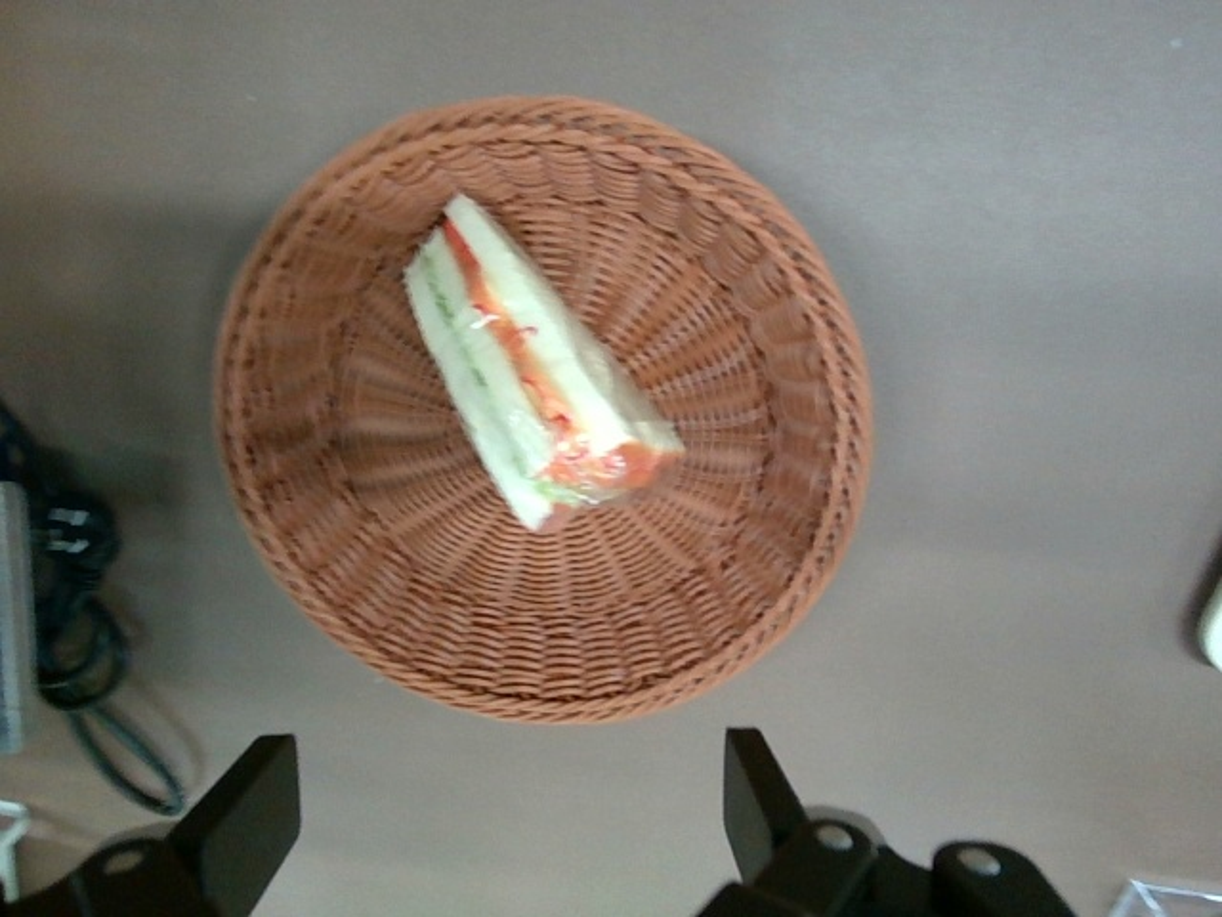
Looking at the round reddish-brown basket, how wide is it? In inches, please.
11.3 in

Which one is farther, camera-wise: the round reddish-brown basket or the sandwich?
The round reddish-brown basket

